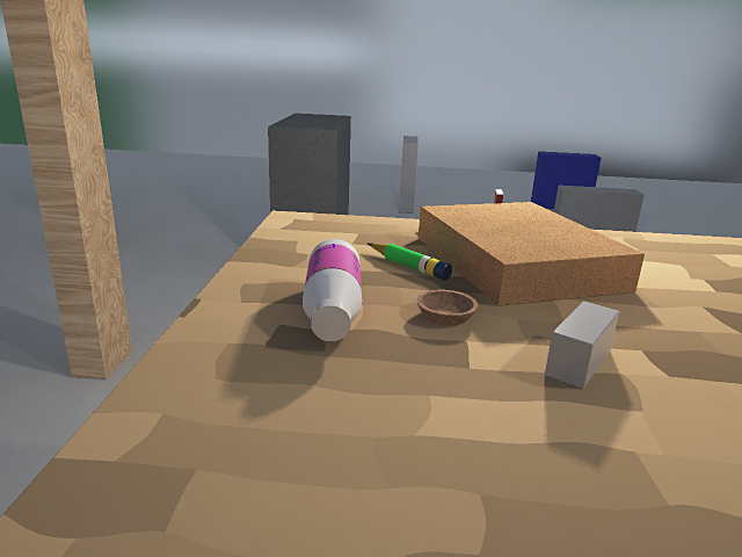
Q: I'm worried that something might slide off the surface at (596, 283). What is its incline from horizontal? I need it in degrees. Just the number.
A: 90
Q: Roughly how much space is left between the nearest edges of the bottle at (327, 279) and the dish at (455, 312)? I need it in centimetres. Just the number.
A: 5
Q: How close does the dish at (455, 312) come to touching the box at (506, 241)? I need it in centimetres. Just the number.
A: 3
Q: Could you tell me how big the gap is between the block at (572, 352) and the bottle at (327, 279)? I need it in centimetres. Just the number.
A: 14
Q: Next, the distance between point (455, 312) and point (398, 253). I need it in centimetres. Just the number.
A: 13
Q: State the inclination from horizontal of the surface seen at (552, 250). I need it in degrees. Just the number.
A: 0
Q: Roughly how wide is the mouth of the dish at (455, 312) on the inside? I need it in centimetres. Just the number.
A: 5
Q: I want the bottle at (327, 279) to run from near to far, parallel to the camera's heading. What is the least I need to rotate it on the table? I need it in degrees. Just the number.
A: 3
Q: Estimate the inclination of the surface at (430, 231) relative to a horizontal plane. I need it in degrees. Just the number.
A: 90
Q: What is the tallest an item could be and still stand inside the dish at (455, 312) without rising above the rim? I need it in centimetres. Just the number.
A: 1
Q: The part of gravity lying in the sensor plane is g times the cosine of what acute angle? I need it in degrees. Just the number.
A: 22
